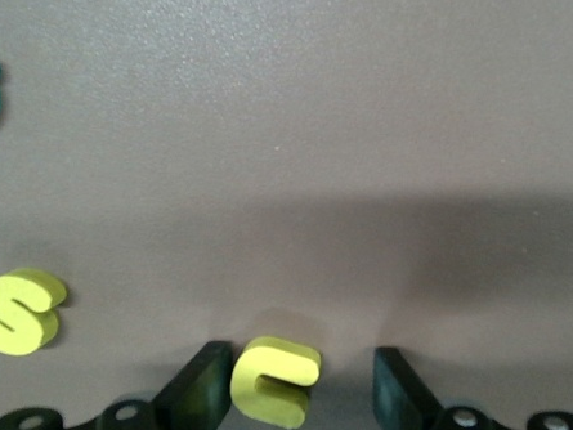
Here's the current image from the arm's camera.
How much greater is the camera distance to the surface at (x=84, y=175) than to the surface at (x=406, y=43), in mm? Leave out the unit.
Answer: 21
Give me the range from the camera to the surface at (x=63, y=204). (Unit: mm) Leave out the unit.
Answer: 156
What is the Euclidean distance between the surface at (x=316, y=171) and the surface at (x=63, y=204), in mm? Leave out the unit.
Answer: 77
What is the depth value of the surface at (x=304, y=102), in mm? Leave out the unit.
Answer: 140
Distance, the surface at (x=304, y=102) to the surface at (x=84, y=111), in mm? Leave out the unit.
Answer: 65
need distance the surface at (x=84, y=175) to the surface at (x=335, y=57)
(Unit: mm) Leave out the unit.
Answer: 82
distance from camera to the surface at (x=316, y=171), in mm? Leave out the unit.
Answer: 143
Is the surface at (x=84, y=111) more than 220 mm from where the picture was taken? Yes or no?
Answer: no
